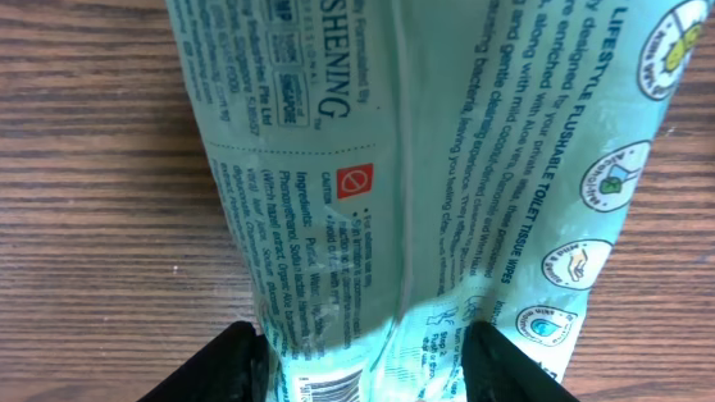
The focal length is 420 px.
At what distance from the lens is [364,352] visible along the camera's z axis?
0.292ft

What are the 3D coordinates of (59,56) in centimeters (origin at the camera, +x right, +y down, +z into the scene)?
(-5.8, -2.8, 8.0)

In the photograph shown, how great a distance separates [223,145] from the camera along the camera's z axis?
6.5 centimetres

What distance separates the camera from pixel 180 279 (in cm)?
10.7

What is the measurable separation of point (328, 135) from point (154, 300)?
0.078 meters

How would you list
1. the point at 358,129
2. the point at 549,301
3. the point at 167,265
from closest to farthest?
the point at 358,129 < the point at 549,301 < the point at 167,265

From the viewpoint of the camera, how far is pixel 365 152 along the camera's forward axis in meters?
0.066

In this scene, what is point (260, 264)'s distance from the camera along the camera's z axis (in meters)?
0.075

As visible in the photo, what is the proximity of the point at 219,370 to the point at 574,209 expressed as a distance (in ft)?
0.223

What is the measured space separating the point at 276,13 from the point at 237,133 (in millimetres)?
19

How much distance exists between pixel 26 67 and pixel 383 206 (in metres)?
0.076

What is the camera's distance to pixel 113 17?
0.251 ft

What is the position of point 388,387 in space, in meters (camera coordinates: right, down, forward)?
(0.007, 0.045, 0.099)

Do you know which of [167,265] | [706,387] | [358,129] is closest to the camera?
[358,129]

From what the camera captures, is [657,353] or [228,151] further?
[657,353]

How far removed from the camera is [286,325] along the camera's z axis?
0.270ft

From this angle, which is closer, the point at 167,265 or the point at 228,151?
the point at 228,151

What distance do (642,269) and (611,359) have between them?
0.108 feet

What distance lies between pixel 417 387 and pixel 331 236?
0.051 meters

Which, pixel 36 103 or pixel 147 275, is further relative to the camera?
pixel 147 275

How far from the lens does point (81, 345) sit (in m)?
0.119

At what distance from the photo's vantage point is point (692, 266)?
10.5 cm

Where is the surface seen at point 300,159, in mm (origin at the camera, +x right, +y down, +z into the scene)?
(-9, -6, 65)
